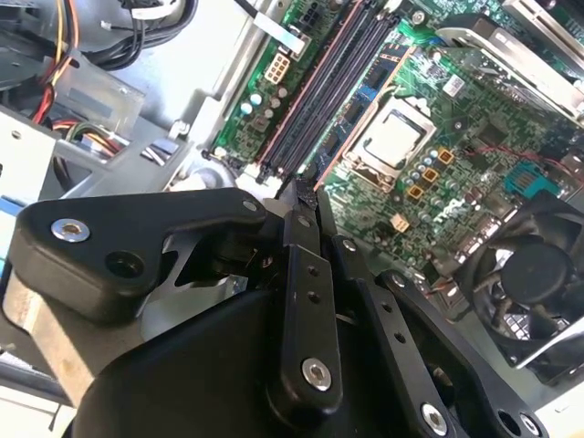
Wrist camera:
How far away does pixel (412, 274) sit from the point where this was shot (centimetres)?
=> It's 35.4 centimetres away.
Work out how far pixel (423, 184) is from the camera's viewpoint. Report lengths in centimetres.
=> Pixel (423, 184) sits about 30.7 centimetres away.
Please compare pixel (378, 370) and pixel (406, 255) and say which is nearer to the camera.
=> Pixel (378, 370), I think.
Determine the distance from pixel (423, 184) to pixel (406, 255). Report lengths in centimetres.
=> 7.4 centimetres or so.
